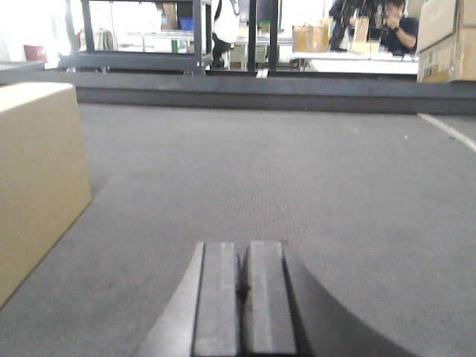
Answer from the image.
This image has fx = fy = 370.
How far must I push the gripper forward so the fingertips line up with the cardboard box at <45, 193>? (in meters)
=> 0.25
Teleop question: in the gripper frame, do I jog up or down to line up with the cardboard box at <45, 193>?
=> down
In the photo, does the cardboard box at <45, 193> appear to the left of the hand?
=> yes
